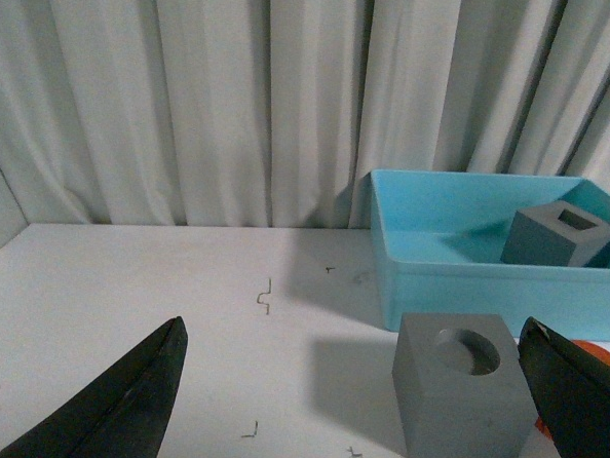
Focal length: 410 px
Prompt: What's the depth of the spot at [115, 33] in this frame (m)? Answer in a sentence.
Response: The distance from the camera to the spot at [115, 33] is 0.49 meters.

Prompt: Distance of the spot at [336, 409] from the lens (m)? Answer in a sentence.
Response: From the lens, the spot at [336, 409] is about 0.38 meters away.

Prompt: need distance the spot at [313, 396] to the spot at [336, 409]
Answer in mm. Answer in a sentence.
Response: The direct distance between the spot at [313, 396] and the spot at [336, 409] works out to 25 millimeters.

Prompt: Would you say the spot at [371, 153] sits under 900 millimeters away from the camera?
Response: yes

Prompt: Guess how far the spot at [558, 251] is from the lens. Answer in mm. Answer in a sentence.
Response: The estimated depth of the spot at [558, 251] from the camera is 493 millimeters.

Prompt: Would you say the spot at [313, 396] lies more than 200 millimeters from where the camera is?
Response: yes

